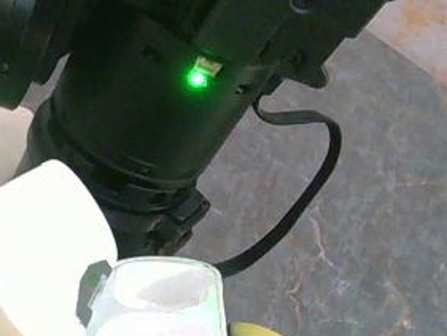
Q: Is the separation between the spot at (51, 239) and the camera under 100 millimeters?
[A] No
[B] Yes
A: [B]
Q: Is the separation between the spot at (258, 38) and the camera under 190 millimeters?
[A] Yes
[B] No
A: [A]
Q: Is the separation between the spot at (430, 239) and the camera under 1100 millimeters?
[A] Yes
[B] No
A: [A]
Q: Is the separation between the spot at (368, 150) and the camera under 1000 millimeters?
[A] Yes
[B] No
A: [A]
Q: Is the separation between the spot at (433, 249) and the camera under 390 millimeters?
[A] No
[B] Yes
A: [A]
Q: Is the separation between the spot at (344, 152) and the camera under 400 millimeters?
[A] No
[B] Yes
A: [A]
